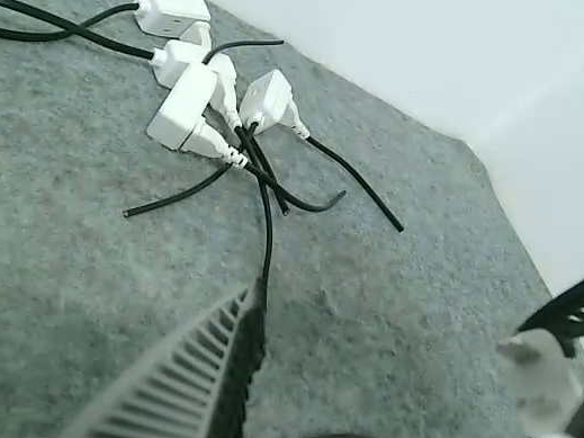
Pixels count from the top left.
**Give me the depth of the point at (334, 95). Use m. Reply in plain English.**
From the lens, the point at (334, 95) is about 0.53 meters away.

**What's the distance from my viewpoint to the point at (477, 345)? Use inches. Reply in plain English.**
The range from the camera to the point at (477, 345) is 17 inches.

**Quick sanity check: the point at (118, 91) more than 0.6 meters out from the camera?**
No

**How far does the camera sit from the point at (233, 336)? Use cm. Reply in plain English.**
The range from the camera to the point at (233, 336) is 10 centimeters.

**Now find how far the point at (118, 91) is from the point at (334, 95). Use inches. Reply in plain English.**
Straight-line distance, the point at (334, 95) to the point at (118, 91): 11 inches.

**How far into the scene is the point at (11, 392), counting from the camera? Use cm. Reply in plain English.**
The point at (11, 392) appears at a camera distance of 18 centimeters.

